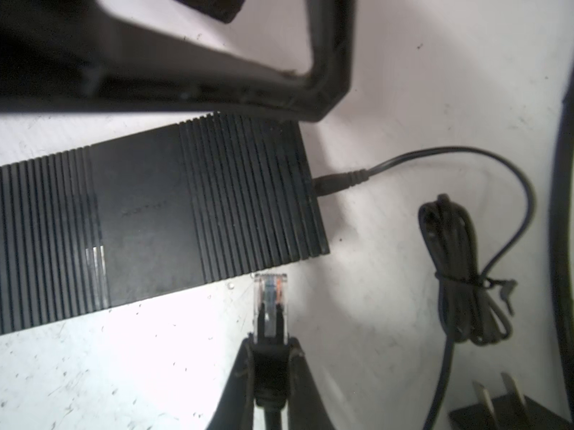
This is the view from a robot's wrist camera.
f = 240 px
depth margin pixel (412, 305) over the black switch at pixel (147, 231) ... 0.023 metres
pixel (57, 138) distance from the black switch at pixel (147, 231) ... 0.086 metres
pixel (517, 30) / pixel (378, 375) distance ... 0.185 metres
